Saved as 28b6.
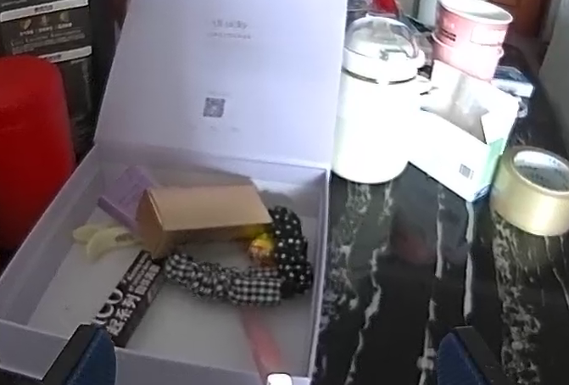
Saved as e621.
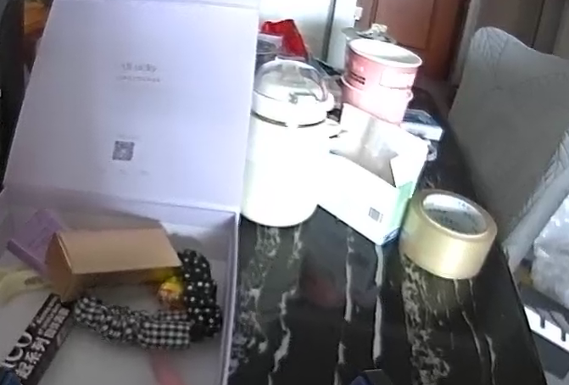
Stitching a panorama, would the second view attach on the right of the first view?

yes

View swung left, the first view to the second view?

no

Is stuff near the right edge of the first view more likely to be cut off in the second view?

no

